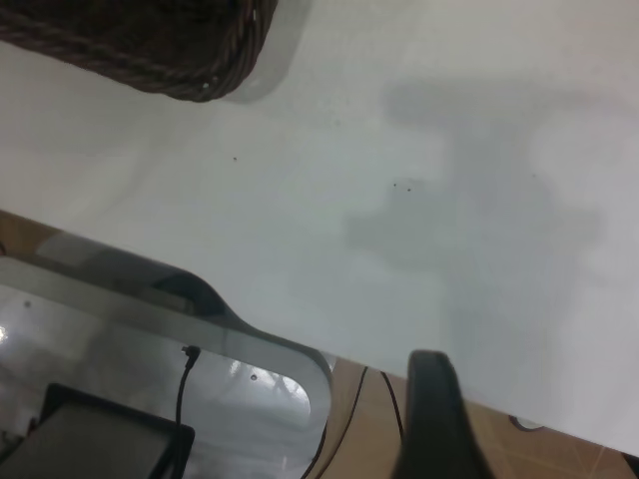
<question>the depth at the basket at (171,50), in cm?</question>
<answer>31.7 cm</answer>
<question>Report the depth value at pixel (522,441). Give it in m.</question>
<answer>1.325 m</answer>
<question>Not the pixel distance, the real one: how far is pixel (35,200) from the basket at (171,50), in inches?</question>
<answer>6.7 in</answer>
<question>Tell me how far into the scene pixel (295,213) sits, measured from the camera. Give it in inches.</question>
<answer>15.9 in</answer>
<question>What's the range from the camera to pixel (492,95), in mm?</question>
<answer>378 mm</answer>
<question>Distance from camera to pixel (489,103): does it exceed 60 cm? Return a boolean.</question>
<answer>False</answer>
